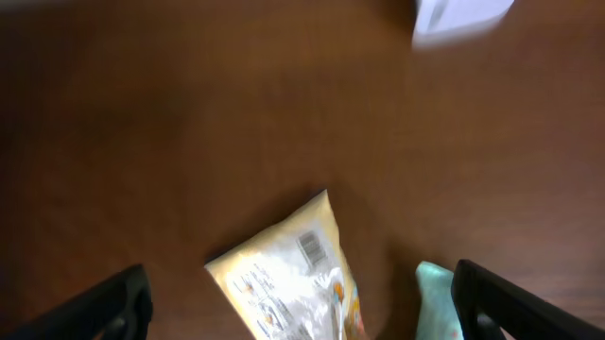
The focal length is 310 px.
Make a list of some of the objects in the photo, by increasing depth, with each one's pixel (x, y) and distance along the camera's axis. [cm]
1. white snack packet: [292, 280], 26.0 cm
2. white snack packet: [438, 22], 29.0 cm

